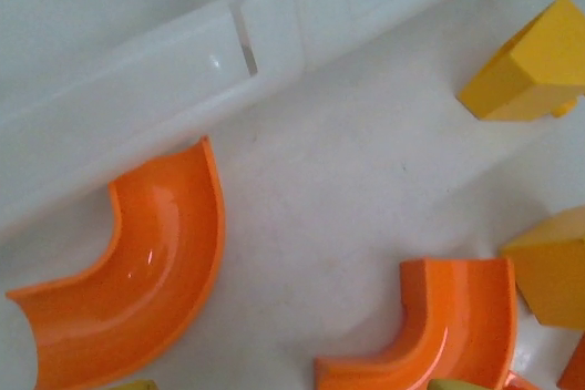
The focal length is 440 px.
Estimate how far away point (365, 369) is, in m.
0.132
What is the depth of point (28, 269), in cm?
13.3
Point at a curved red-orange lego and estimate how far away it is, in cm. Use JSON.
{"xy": [103, 321], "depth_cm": 12.9}
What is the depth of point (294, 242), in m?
0.148
